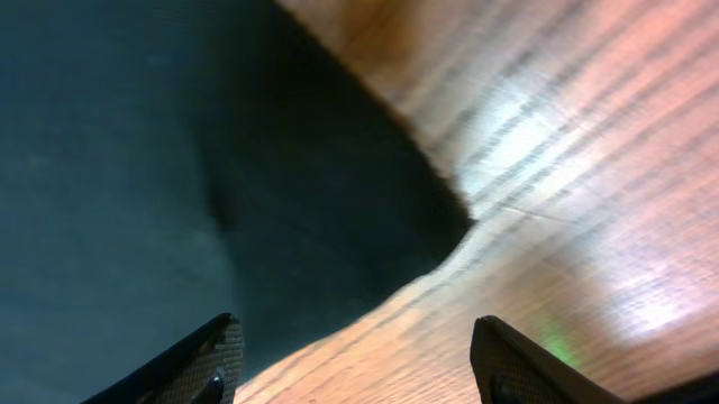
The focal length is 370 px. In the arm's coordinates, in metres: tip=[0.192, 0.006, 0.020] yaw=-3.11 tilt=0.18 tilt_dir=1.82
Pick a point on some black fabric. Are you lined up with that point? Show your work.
Black fabric: at (220, 189)
Where the gripper would land: (352, 253)
Offset right in the image ≈ -0.038 m
Offset up in the image ≈ 0.024 m
Image right, in the arm's axes = (cos(yaw), sin(yaw)) = (cos(-3.11), sin(-3.11)) = (-1.000, -0.032)
Image up, in the arm's axes = (-sin(yaw), cos(yaw)) = (0.032, -1.000)
Move = offset right × image right + offset up × image up = -0.038 × (-1.000, -0.032) + 0.024 × (0.032, -1.000) = (0.039, -0.023) m
Goal = tip + move = (0.192, 0.006) + (0.039, -0.023) = (0.231, -0.017) m
Length of the move = √(0.039² + (-0.023)²) = 0.045 m
Lined up (within 0.02 m)? 0.045 ≥ 0.02, so no
